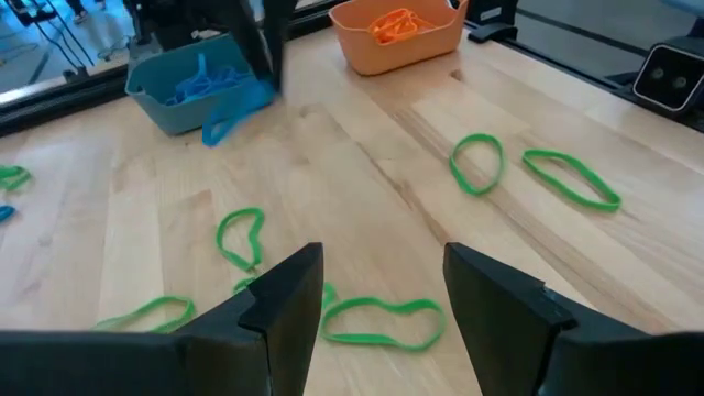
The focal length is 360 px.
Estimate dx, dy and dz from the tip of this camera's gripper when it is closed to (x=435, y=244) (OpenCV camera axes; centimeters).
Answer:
(4.4, 1.0, 13.4)

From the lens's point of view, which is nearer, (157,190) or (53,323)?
(53,323)

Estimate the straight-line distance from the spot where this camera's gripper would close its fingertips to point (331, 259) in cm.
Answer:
14.3

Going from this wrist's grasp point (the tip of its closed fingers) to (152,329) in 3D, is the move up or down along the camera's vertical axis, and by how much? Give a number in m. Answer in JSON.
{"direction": "down", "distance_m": 0.065}

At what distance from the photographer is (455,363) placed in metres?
0.188

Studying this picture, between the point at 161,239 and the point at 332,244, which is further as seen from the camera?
the point at 161,239

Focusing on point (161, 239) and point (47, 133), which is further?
point (47, 133)

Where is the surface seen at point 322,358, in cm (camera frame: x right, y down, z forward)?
(-1.8, 8.9, 20.2)

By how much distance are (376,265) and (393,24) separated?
1.001 ft

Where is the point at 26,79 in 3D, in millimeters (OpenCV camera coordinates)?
(-2704, -1004, 2911)

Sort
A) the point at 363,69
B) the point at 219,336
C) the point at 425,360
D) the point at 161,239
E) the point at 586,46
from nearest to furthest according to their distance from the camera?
1. the point at 219,336
2. the point at 425,360
3. the point at 161,239
4. the point at 363,69
5. the point at 586,46

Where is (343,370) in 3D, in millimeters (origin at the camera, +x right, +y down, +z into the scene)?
(-6, 93, 195)

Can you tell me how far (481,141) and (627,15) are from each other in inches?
103.51

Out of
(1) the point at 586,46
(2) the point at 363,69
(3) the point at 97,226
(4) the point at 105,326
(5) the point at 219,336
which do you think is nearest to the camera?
(5) the point at 219,336

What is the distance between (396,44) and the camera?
396 millimetres

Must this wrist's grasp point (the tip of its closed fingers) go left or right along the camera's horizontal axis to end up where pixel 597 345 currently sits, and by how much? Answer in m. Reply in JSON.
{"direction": "right", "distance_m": 0.025}

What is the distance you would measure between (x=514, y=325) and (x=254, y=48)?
21.6 centimetres

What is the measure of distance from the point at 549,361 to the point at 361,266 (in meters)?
0.183

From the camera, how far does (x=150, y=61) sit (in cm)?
41.9

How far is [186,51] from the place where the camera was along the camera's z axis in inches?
16.86

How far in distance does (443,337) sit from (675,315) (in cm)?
12.2

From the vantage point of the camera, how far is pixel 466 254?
9.4cm

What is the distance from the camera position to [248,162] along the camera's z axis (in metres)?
0.344

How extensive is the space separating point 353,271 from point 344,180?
0.299ft

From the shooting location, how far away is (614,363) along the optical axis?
0.156 ft

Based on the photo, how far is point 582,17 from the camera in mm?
2232

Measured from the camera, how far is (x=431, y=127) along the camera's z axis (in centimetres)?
33.6
